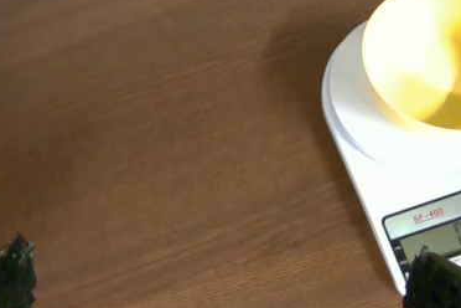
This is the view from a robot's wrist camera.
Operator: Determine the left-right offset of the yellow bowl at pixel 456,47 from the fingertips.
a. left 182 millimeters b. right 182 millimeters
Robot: b
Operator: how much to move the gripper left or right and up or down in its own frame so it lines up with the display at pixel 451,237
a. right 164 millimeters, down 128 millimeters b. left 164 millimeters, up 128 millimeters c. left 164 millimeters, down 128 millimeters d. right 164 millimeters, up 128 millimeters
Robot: a
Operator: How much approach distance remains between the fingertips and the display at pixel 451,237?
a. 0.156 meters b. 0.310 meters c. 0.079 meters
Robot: a
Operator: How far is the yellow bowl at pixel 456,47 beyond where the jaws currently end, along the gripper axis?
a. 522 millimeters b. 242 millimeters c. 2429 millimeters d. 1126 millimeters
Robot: b
